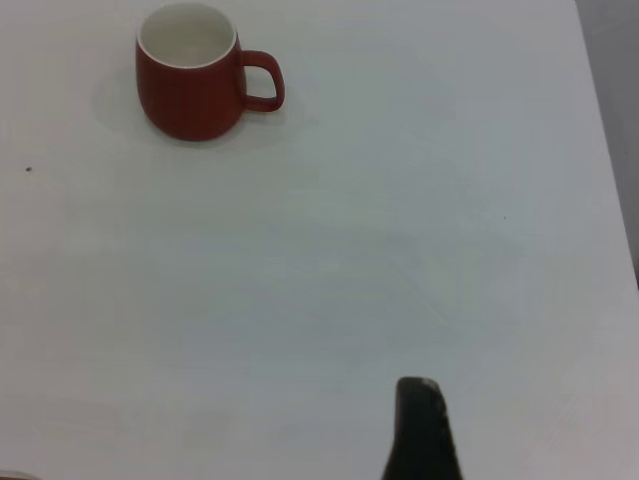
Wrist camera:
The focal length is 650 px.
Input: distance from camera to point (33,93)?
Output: 590 millimetres.
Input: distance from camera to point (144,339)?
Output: 481 millimetres.
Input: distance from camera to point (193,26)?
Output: 555 millimetres.
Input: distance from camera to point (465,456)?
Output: 461 millimetres.
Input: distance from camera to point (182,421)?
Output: 453 millimetres.
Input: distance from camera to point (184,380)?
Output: 468 millimetres.
